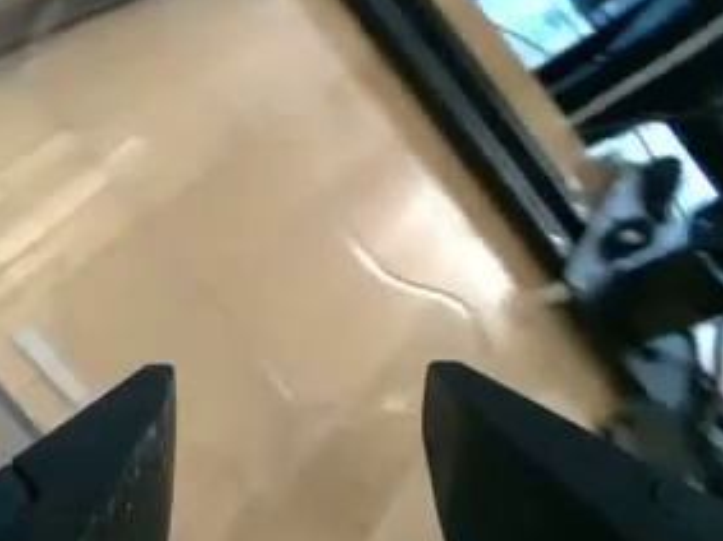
Operator: How far would I have to move to get from point (425, 139) to point (67, 511) in a straight line (inches)? Reply in plain English.
Robot: Looks like 21.5 inches.
Operator: How far would I have to move to get from point (282, 363) to point (182, 279) in a straight line (inches)? Reply in plain English.
Robot: Looks like 2.6 inches.
Operator: How far would I have to move to get from point (568, 327) to point (576, 353) in a straight line (inches)? Reply in plain English.
Robot: Looks like 0.7 inches.
Operator: For this image, determine the depth of point (282, 363). Measure in inches. Reply in plain English.
Robot: I'd estimate 16.5 inches.
Operator: From this vantage point, how far off is point (576, 353) (inches)? Reply in plain English.
Robot: I'd say 24.2 inches.
